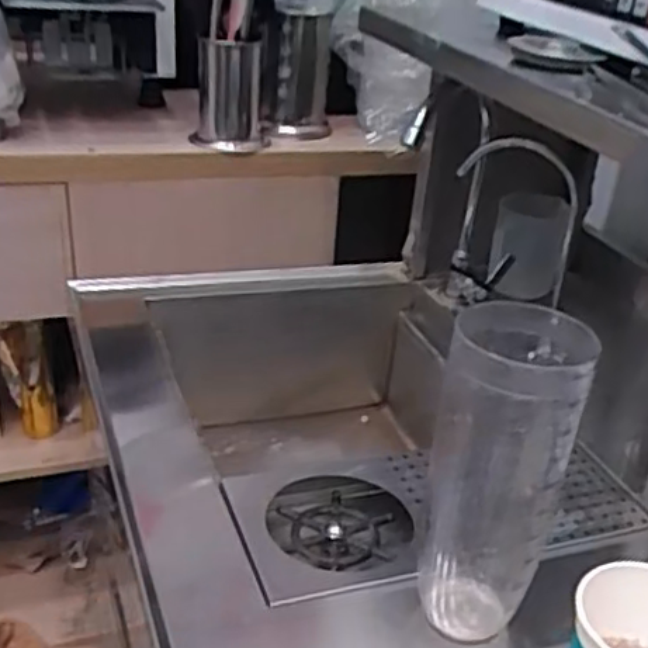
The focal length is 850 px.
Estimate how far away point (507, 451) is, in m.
0.514
